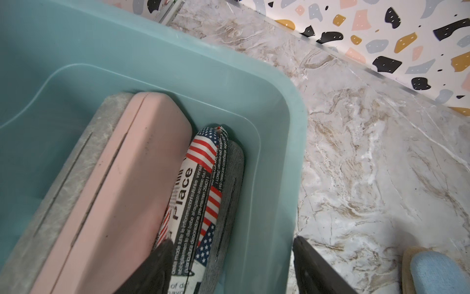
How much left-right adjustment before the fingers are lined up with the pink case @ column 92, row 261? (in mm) left by 88 mm
